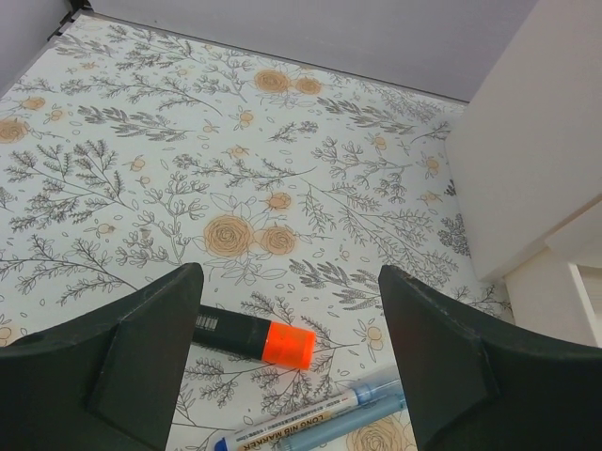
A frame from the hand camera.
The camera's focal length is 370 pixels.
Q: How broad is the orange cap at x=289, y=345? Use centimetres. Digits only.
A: 3.1
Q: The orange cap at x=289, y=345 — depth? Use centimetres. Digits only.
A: 24.5
